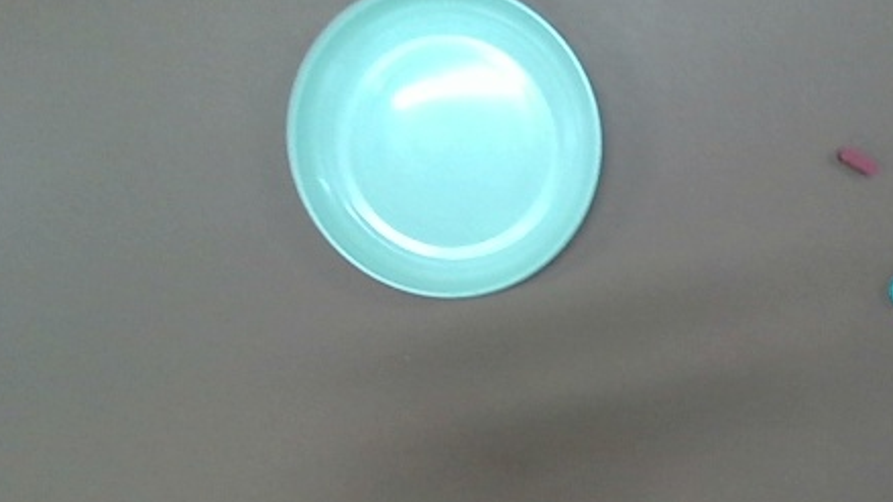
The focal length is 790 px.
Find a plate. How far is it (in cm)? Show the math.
Location: (446, 133)
Opposite edges: (287, 138), (601, 138)
Span in pixels = 601 - 287 = 314 px
Physical span ~ 19.8 cm
Distance from the camera = focal length * physical span / span in pixels = 790 * 19.8 / 314 = 49.8 cm
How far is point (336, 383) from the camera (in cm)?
55.4
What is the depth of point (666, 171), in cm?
52.8
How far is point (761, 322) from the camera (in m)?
0.55
